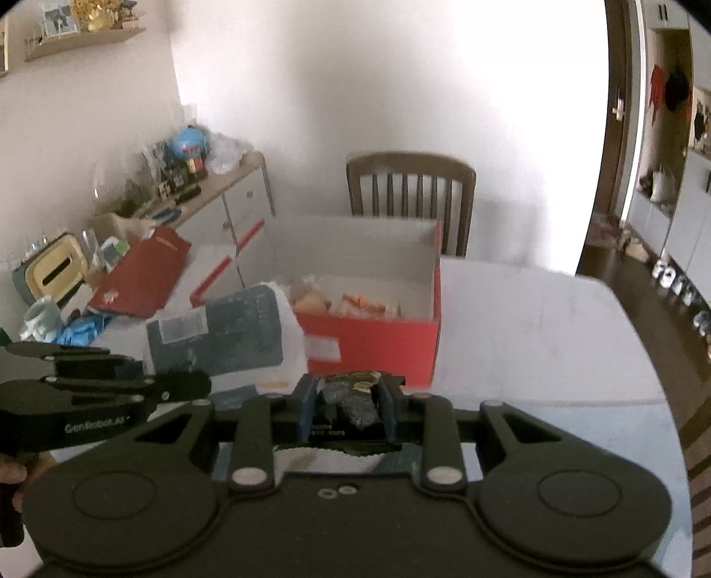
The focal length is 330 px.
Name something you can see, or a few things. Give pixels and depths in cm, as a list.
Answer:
- white table (533, 320): 42.7 cm
- teal packet (217, 338): 20.7 cm
- wooden chair (412, 164): 105.9 cm
- open red box (377, 343): 32.4 cm
- red lid (142, 276): 54.9 cm
- cluttered sideboard (222, 187): 97.9 cm

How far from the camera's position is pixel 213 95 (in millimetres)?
1049

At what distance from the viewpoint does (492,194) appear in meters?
1.08

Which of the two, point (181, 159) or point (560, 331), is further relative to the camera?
point (181, 159)

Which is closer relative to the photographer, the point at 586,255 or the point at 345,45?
the point at 345,45

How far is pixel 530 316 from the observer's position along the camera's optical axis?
43.5 centimetres

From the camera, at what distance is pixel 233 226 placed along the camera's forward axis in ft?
3.46

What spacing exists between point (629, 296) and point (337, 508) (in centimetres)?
231.0

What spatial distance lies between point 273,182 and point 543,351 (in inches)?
46.49

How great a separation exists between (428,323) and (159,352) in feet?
0.73

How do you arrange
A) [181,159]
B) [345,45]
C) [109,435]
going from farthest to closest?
[181,159]
[345,45]
[109,435]

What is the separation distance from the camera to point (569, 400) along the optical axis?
1.045 feet

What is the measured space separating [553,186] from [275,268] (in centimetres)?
104.3

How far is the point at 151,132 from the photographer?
965 millimetres

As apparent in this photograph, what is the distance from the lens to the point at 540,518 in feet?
0.13

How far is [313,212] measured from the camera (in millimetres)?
1311

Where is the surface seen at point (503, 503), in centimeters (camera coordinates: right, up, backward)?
(2.7, -3.5, -4.6)

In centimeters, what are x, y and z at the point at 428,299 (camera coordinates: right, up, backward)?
(11.9, 0.8, -48.3)
